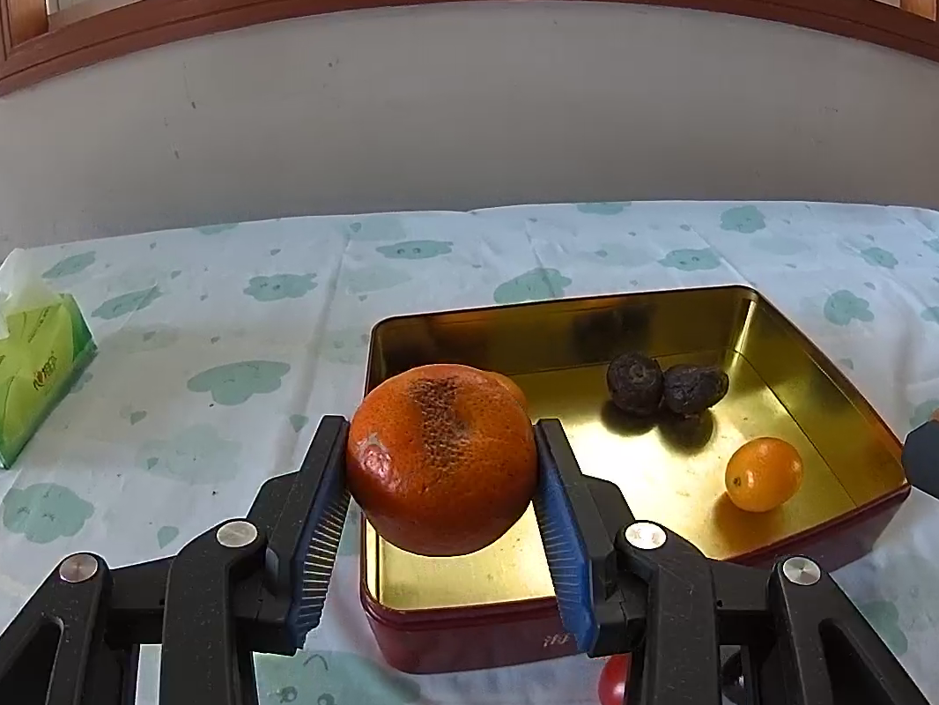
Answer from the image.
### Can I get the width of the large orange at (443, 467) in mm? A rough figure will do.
38 millimeters

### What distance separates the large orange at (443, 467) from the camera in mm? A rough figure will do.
99 millimeters

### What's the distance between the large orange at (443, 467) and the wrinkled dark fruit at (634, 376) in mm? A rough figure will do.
215 millimeters

